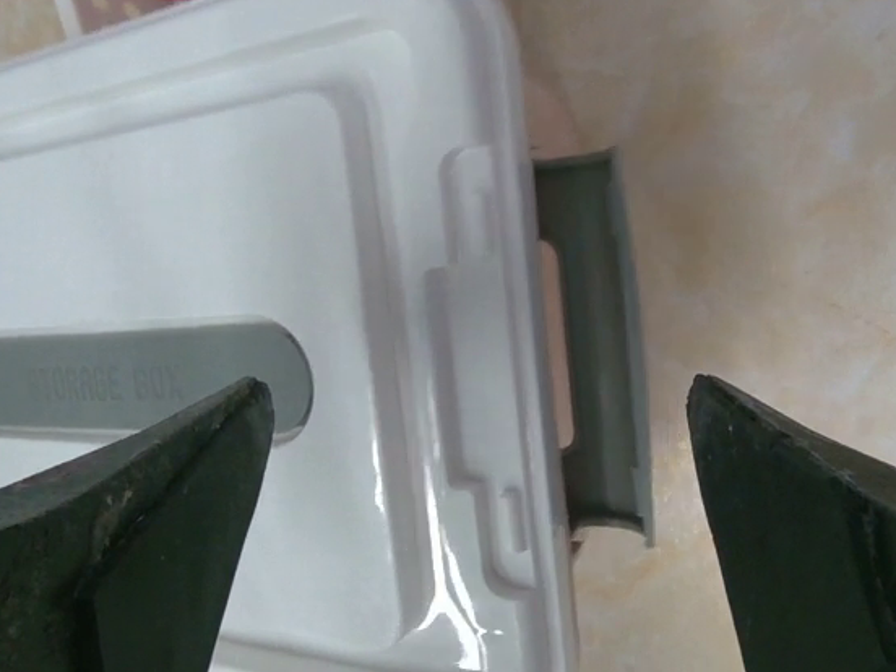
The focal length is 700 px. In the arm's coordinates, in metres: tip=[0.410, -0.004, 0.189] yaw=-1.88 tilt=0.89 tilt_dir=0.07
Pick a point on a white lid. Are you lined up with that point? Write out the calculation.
White lid: pixel (247, 161)
Going straight down, the gripper lands at: (519, 375)
Offset right in the image ≈ -0.075 m
Offset up in the image ≈ 0.054 m
Image right, in the arm's axes = (cos(yaw), sin(yaw)) = (cos(-1.88), sin(-1.88)) = (-0.304, -0.953)
Image up, in the arm's axes = (-sin(yaw), cos(yaw)) = (0.953, -0.304)
Move = offset right × image right + offset up × image up = -0.075 × (-0.304, -0.953) + 0.054 × (0.953, -0.304) = (0.074, 0.055) m
Goal = tip + move = (0.410, -0.004) + (0.074, 0.055) = (0.484, 0.051) m
Distance to move = √(0.074² + 0.055²) = 0.092 m
Lined up (within 0.02 m)? 0.092 ≥ 0.02, so no
